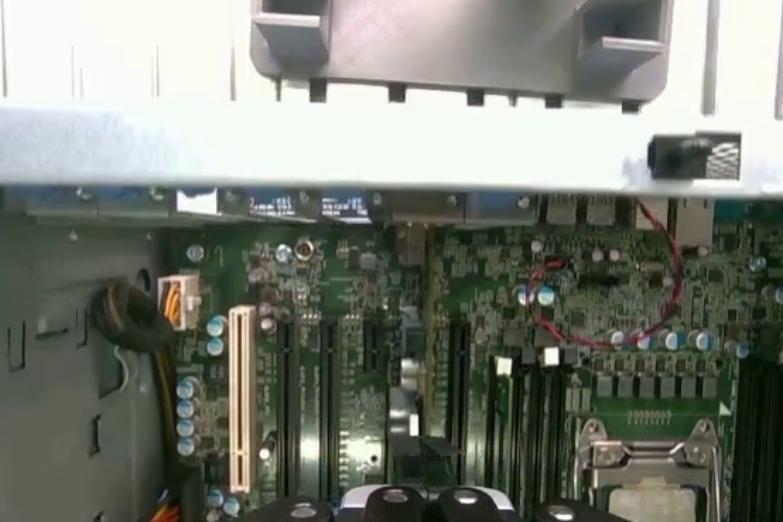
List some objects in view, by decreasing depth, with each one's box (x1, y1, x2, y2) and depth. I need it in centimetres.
black memory slot: [522, 368, 547, 516], 27.1 cm
black memory slot: [506, 372, 527, 505], 27.0 cm
black memory slot: [483, 359, 499, 487], 26.9 cm
black memory slot: [277, 321, 301, 497], 26.8 cm
blue capacitor: [222, 497, 242, 518], 26.7 cm
black memory slot: [541, 369, 567, 501], 26.7 cm
blue capacitor: [205, 487, 226, 509], 26.6 cm
red cable: [527, 201, 684, 349], 26.6 cm
black memory slot: [318, 318, 341, 499], 26.3 cm
blue capacitor: [177, 437, 196, 457], 26.2 cm
blue capacitor: [177, 419, 195, 439], 26.1 cm
blue capacitor: [177, 399, 195, 419], 26.1 cm
blue capacitor: [175, 375, 198, 400], 26.1 cm
black memory slot: [447, 320, 471, 484], 26.0 cm
blue capacitor: [205, 337, 225, 358], 25.9 cm
white connector slot: [228, 306, 257, 494], 25.3 cm
white connector slot: [157, 274, 201, 331], 24.1 cm

